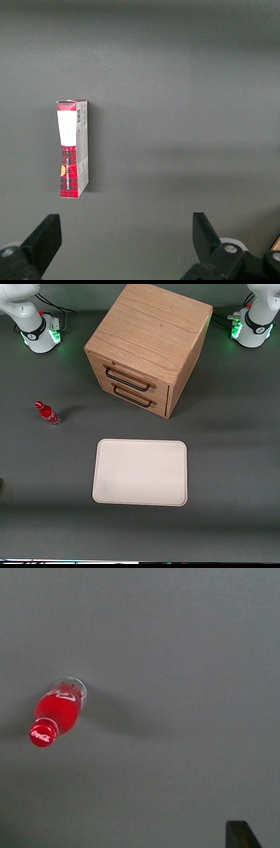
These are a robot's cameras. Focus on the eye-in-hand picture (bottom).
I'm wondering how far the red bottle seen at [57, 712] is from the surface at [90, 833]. 11.3 inches
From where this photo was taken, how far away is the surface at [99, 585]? 22.8 inches
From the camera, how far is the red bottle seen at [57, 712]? 19.1 inches
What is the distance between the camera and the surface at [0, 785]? 26.0 inches
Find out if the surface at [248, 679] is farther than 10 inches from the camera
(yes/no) yes
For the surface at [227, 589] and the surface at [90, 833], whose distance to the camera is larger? the surface at [90, 833]
